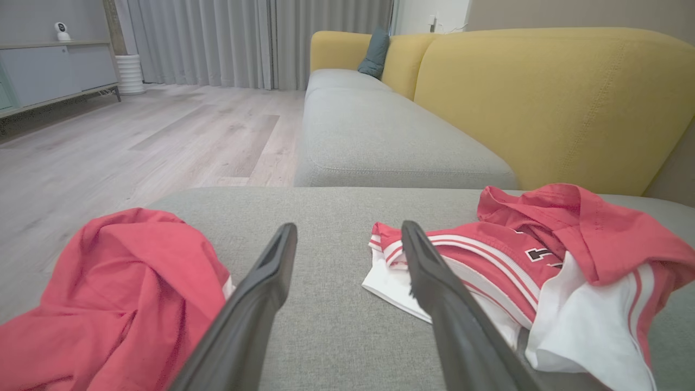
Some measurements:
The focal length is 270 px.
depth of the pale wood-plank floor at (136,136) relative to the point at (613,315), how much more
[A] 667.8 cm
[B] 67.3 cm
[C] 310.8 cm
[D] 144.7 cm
D
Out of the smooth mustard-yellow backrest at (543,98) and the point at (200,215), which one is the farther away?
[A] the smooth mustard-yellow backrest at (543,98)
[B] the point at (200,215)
A
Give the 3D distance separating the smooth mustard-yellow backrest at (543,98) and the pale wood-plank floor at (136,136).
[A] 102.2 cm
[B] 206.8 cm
B
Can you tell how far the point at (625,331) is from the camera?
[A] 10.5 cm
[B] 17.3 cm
B
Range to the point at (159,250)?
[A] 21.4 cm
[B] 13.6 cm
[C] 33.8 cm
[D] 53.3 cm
A
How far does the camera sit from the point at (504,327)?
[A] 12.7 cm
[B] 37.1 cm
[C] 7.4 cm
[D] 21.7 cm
D
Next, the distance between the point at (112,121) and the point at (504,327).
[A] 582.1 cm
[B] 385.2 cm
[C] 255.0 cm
C
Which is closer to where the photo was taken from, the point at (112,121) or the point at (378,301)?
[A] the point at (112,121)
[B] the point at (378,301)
B
